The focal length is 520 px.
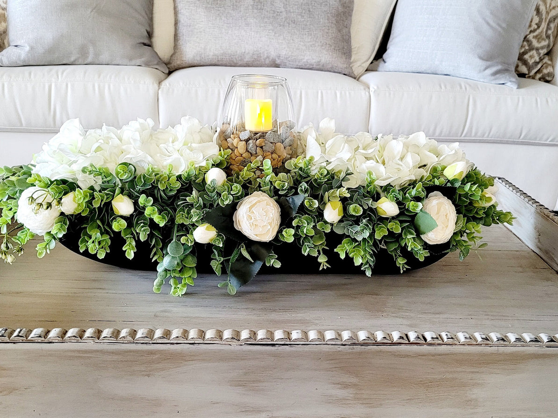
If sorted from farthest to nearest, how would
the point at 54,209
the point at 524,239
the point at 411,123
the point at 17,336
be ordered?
1. the point at 411,123
2. the point at 524,239
3. the point at 54,209
4. the point at 17,336

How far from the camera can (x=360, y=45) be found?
82.4 inches

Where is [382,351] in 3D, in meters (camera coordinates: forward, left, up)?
(0.58, -0.12, -0.16)

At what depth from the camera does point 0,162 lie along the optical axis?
176cm

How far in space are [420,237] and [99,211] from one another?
449mm

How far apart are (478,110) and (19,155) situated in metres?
1.57

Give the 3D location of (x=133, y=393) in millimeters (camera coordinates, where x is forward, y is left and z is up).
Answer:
(575, 162, -206)

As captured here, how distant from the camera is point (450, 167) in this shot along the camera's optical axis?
751mm

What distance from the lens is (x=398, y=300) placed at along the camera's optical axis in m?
0.72

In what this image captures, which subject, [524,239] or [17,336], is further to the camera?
[524,239]

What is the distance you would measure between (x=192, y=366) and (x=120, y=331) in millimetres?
90

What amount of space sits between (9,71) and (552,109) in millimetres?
1829

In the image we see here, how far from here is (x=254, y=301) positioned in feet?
2.29

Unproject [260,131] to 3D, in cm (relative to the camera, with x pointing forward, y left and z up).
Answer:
(79, 3, 12)

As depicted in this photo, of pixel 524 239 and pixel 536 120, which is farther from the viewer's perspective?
pixel 536 120

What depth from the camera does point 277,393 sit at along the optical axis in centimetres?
59

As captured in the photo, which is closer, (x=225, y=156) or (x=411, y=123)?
(x=225, y=156)

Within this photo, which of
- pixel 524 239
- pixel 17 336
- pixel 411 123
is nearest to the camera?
pixel 17 336

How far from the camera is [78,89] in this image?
5.47ft

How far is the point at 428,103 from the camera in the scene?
1.75 m

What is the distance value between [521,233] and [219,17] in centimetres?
138

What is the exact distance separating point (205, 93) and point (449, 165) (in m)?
1.10

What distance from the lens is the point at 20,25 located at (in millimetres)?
1783
